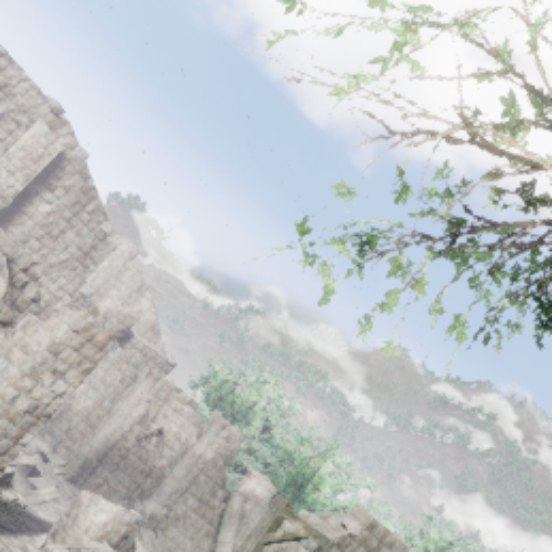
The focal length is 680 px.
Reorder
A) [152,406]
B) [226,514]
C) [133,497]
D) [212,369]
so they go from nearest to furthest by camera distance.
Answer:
[226,514], [133,497], [152,406], [212,369]

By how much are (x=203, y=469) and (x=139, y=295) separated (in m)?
17.1

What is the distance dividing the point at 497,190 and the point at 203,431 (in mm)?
29062

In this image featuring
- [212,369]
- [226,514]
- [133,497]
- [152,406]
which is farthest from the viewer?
[212,369]

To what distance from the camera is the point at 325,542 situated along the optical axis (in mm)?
11951

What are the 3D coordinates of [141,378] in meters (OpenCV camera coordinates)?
(-6.03, 5.10, 33.45)

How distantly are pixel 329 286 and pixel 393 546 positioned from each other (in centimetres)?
2233

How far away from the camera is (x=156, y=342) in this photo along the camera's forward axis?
41516mm

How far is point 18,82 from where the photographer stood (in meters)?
29.8

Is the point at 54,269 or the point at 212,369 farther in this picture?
the point at 212,369

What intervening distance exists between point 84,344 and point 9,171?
53.6 feet

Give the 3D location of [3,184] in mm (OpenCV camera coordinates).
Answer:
(-10482, -3317, 30336)

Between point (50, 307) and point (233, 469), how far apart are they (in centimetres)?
1416

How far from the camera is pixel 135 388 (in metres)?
33.2

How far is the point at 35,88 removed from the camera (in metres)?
30.3

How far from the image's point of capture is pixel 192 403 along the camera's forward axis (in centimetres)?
3210

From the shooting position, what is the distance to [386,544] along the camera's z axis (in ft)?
71.3

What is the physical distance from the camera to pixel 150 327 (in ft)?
139

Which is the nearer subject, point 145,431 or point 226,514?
point 226,514

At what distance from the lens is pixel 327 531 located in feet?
61.8

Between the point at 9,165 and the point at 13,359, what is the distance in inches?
640

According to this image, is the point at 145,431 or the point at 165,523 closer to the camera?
the point at 165,523

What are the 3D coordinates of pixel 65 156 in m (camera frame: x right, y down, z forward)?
(-8.61, -4.76, 32.16)
